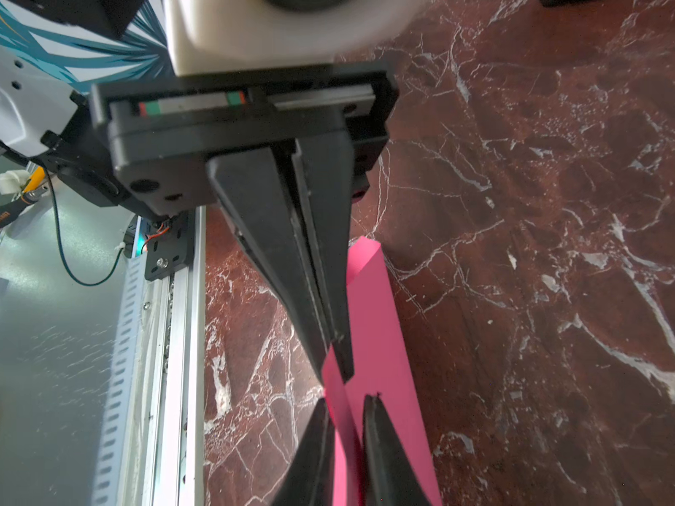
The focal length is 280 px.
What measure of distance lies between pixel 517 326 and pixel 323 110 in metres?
0.185

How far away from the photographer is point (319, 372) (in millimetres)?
96

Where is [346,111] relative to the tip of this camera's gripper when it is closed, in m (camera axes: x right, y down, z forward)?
(0.000, -0.102, 0.016)

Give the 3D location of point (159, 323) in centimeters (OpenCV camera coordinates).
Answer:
(-20.9, 7.7, 34.2)

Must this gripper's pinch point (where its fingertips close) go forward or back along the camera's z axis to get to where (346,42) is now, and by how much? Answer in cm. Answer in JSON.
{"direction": "back", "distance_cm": 3.5}

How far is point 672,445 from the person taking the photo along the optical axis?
0.145 metres

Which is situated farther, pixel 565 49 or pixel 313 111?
pixel 565 49

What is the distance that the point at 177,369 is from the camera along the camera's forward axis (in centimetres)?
30.6

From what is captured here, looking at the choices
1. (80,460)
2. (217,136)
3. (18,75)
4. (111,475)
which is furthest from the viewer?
(80,460)

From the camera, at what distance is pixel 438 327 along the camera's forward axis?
0.214 metres

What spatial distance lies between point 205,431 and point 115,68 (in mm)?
614

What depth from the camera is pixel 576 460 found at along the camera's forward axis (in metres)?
0.158

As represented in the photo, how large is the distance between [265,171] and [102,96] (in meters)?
0.050

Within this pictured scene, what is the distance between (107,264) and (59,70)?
0.366 metres

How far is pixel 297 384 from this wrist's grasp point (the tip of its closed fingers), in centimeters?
16.4

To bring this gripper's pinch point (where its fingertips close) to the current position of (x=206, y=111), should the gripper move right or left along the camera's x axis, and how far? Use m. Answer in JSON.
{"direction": "left", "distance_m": 0.044}

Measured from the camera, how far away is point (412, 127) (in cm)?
29.7

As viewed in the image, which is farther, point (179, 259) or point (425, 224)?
point (179, 259)

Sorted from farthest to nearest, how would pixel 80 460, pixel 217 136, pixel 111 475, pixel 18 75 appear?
pixel 80 460
pixel 111 475
pixel 18 75
pixel 217 136

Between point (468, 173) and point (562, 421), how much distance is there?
7.17 inches

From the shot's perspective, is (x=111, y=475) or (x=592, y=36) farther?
(x=111, y=475)

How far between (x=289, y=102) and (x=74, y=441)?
16.83 inches

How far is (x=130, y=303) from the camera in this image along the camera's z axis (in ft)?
1.236

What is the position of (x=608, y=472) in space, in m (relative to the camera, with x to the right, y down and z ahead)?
(0.148, 0.112, 0.151)

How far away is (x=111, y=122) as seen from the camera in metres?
0.083

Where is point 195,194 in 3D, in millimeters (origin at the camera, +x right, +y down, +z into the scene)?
(-54, -21, 111)

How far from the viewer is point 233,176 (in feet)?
0.283
